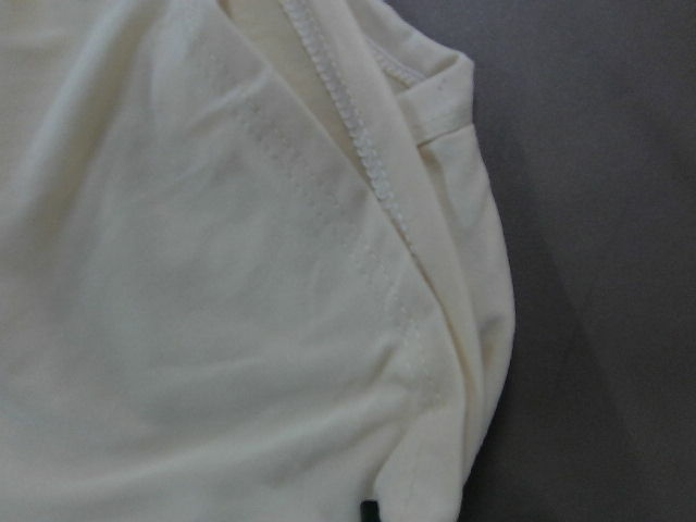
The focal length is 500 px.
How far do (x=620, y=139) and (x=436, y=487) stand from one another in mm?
116

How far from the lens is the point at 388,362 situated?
6.08 inches

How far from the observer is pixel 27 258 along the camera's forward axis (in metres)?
0.18

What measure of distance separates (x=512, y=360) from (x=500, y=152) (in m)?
0.06

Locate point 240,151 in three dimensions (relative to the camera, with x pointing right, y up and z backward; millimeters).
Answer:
(-36, 35, -165)

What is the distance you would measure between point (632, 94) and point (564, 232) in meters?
0.04

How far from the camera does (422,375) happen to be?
0.15 metres

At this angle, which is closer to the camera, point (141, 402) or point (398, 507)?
point (398, 507)

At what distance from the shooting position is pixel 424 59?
15.9 centimetres

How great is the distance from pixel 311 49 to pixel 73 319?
124 mm

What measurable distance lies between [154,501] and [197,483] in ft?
0.05

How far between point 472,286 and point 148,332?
0.11 m

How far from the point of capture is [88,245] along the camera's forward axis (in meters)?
0.18

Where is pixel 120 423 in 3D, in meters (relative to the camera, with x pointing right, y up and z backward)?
(-0.078, -0.056, -0.172)

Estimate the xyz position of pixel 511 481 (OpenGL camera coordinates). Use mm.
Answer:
(49, -68, -153)

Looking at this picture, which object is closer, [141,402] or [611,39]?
[611,39]

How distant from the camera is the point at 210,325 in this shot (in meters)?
0.17

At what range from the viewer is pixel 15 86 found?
0.579ft

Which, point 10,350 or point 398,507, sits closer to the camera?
point 398,507

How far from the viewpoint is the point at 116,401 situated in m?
0.17

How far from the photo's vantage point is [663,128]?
148 mm
